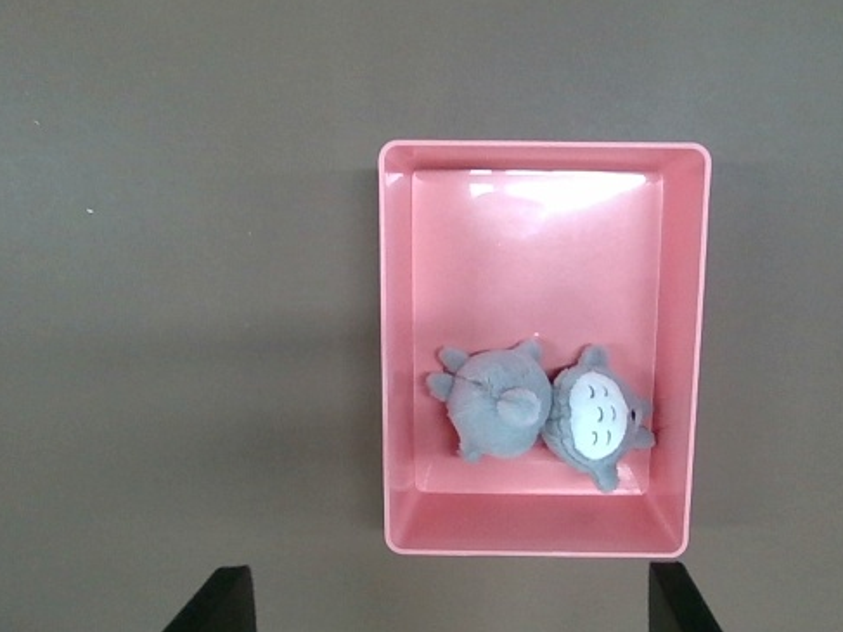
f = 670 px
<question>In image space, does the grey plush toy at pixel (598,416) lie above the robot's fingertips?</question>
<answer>yes</answer>
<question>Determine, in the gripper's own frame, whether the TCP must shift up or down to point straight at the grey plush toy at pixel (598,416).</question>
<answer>down</answer>
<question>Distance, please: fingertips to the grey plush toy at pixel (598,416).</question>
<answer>roughly 38.8 centimeters</answer>
